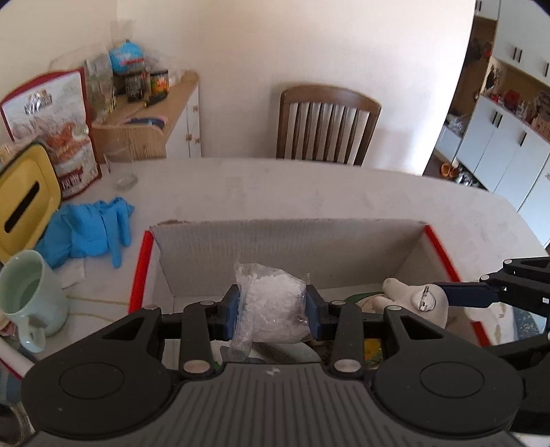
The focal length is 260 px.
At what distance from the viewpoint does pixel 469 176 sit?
81.32 inches

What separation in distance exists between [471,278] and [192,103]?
3.005 ft

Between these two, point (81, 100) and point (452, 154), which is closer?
point (81, 100)

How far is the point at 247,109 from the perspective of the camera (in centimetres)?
101.3

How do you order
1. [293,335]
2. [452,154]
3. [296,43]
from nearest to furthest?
[293,335]
[296,43]
[452,154]

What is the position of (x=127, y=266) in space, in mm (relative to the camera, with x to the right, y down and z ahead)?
(-185, 48, 289)

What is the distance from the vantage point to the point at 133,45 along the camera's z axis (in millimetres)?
658

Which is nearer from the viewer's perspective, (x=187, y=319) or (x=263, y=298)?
(x=187, y=319)

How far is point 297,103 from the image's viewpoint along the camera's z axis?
0.933 metres

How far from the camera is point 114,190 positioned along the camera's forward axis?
0.390 meters

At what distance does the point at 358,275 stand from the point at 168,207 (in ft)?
0.944

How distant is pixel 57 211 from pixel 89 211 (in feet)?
0.227

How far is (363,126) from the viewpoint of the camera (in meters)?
1.040

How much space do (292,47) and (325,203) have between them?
2.610 feet

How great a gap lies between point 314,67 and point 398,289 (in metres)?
1.036

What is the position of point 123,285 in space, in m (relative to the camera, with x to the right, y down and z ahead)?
(-0.179, 0.069, 0.269)

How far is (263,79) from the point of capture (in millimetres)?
925

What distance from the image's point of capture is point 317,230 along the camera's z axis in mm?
229

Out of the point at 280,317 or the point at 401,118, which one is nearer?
the point at 280,317

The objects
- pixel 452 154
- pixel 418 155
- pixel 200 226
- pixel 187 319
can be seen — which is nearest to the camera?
pixel 187 319

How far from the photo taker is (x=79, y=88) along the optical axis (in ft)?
0.900

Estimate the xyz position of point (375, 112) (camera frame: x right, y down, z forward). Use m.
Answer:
(0.443, -0.498, 0.957)

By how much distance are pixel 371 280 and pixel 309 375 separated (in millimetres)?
271
